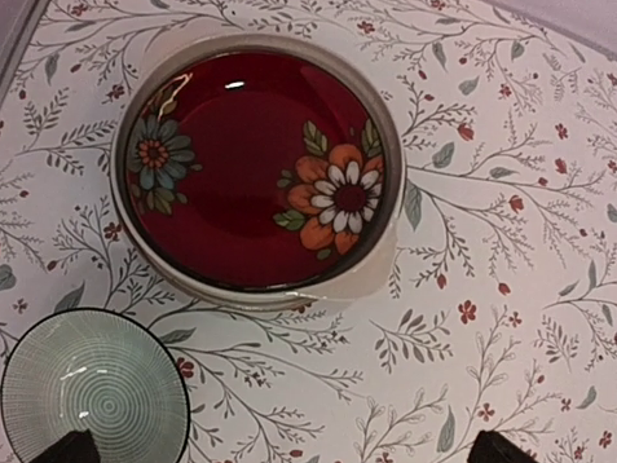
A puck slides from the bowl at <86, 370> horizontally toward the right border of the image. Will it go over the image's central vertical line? yes
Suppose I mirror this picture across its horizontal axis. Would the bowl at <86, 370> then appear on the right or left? left
